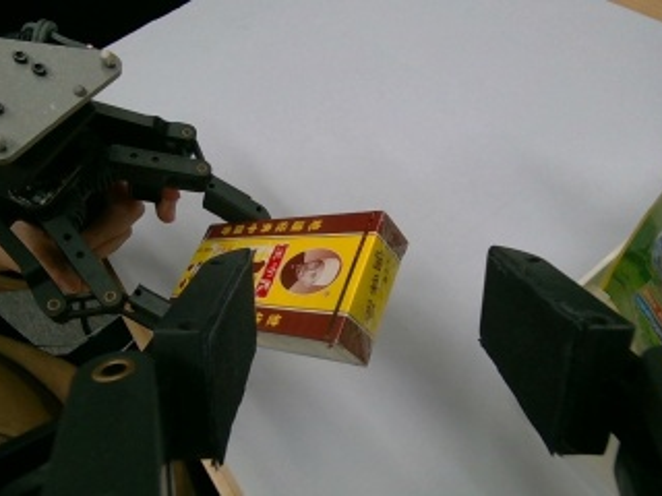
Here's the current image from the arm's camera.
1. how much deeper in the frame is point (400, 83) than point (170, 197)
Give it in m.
0.157 m.
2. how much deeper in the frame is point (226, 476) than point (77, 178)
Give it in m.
0.061 m.
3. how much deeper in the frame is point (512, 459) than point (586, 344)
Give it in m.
0.181 m.
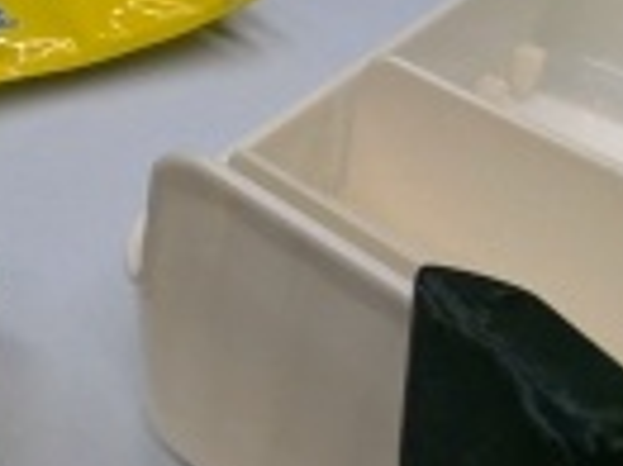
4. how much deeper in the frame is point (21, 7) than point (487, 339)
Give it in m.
0.239 m.
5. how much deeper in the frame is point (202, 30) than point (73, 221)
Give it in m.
0.076 m.
